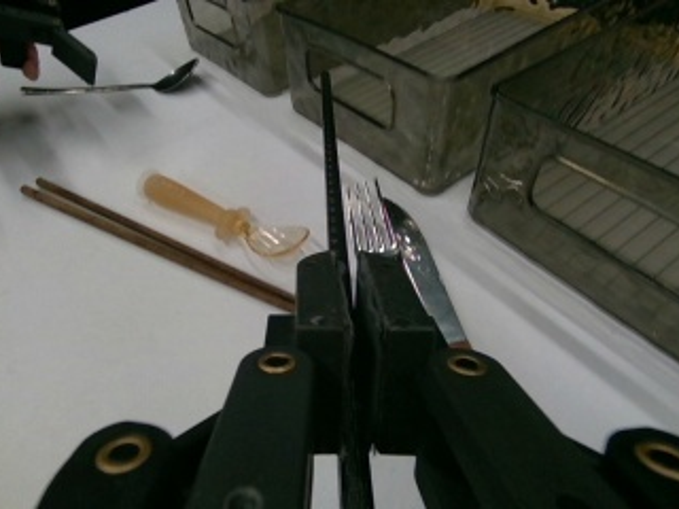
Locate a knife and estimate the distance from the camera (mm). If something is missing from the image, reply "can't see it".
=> x=423, y=274, 240 mm
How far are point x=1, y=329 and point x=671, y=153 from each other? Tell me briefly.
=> About 399 mm, straight-line.
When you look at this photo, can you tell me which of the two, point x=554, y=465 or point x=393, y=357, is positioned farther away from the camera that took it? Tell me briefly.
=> My answer is point x=393, y=357.
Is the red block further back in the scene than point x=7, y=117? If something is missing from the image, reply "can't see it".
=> can't see it
